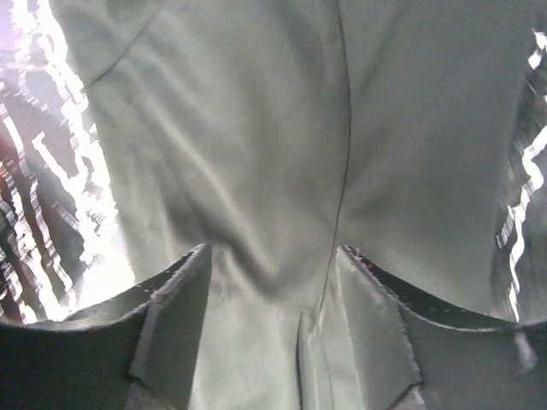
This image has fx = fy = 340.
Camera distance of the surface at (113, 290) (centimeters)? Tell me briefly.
The z-distance from the camera to the surface at (113, 290) is 26.8 centimeters.
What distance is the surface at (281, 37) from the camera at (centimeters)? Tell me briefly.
From where the picture was taken, the surface at (281, 37) is about 14.7 centimeters away.
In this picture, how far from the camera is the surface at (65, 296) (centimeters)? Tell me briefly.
Measured from the camera, the surface at (65, 296) is 30.4 centimeters away.
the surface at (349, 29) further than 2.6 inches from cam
Yes.
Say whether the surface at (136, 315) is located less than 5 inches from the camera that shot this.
Yes.
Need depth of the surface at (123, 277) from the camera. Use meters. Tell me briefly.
The camera sees the surface at (123, 277) at a depth of 0.256 meters.
